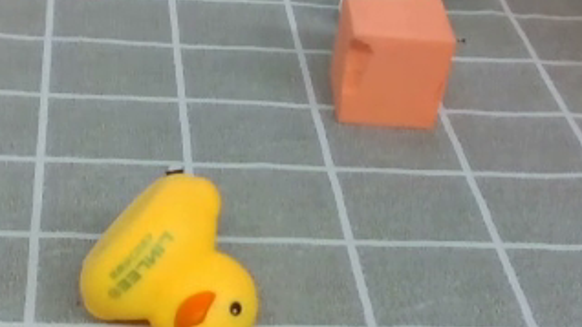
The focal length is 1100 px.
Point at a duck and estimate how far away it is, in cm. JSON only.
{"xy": [169, 273], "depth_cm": 29.3}
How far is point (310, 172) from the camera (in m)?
0.386
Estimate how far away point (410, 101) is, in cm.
40.9
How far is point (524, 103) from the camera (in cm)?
43.9
